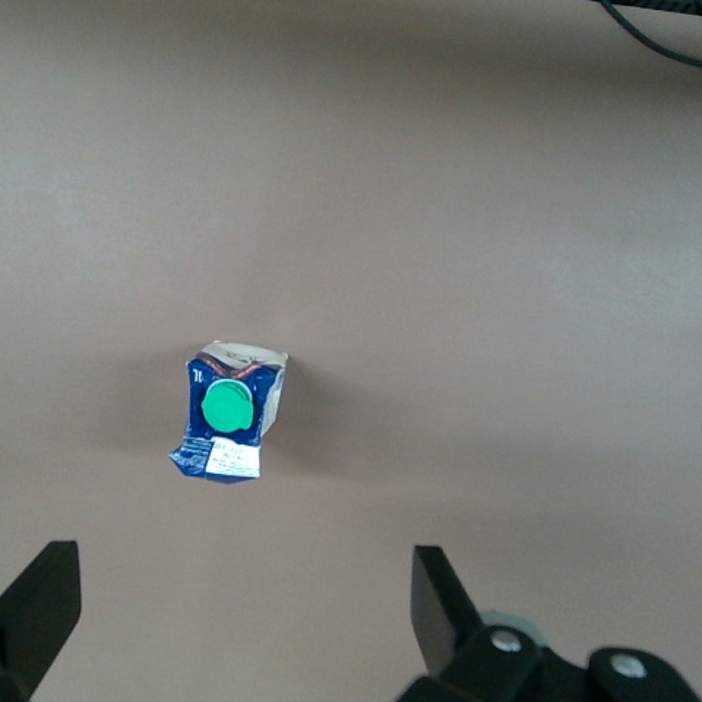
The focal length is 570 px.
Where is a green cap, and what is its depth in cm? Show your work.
Pixel: (228, 401)
Edge pixels: (228, 379), (228, 432)
Size in pixels = 432 - 379 = 53 px
Actual size ≈ 3.4 cm
Depth = focal length × actual size / size in pixels = 570 × 3.4 / 53 = 36.6 cm
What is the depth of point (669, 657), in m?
0.578
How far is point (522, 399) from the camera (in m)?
0.558
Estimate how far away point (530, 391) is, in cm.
55.7
